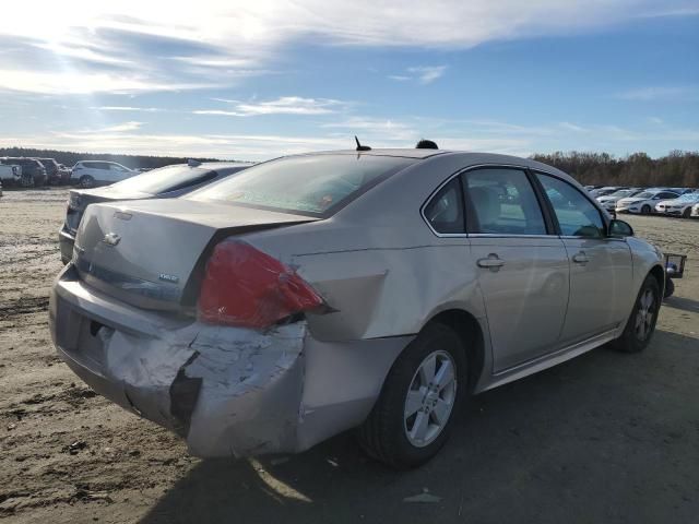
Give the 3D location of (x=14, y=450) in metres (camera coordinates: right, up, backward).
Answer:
(-1.79, -1.01, -3.14)

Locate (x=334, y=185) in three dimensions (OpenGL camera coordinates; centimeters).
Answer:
(-8, 42, -322)

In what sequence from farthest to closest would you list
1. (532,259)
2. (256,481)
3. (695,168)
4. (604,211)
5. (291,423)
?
(695,168), (604,211), (532,259), (256,481), (291,423)

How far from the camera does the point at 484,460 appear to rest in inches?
129

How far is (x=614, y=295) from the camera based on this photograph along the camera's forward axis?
15.2 ft

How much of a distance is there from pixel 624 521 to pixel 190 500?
6.68 feet

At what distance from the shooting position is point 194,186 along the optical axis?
738 cm

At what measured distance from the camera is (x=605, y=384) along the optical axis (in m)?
4.53

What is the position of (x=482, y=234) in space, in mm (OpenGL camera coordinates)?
(768, 161, -3398)

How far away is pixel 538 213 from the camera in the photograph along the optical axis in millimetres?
4000

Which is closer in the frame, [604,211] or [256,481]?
[256,481]

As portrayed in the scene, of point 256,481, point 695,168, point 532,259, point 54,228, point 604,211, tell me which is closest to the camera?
point 256,481

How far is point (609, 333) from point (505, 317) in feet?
6.12

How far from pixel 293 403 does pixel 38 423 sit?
6.37ft

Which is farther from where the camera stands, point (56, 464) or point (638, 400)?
point (638, 400)

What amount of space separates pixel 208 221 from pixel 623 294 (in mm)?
3593

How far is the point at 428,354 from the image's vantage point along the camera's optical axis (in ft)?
9.80

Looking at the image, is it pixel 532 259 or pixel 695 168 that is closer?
pixel 532 259

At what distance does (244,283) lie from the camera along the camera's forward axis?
7.85 feet

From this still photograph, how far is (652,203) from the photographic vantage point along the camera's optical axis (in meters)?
35.7

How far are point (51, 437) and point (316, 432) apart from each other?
1722 millimetres

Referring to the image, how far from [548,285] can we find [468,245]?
87cm

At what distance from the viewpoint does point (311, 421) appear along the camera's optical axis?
99.0 inches
